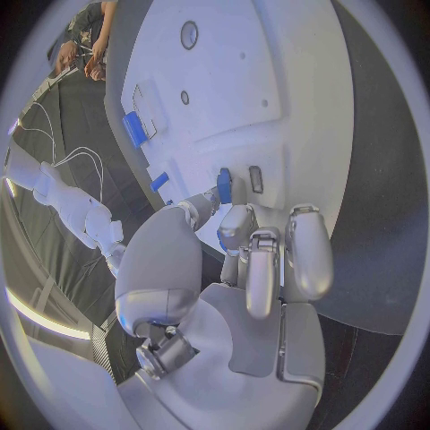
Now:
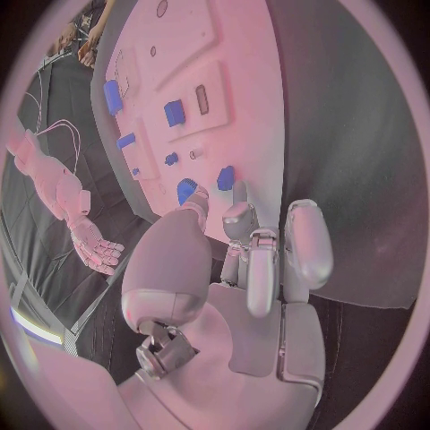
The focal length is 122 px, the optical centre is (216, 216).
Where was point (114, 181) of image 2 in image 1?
[138, 188]
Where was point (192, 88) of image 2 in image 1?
[244, 163]
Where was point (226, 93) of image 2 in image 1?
[285, 182]
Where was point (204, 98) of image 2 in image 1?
[259, 179]
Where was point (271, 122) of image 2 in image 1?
[324, 217]
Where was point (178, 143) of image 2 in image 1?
hidden
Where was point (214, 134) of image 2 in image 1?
[264, 207]
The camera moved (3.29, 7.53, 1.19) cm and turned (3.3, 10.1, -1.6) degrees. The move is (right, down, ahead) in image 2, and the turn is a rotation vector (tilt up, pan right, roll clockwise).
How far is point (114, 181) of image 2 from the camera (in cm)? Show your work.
In image 1: (138, 188)
Lens distortion: too large to triangulate
Estimated depth ≈ 85.9 cm
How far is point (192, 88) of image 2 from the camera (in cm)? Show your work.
In image 1: (244, 163)
Lens distortion: too large to triangulate
Estimated depth ≈ 10.1 cm
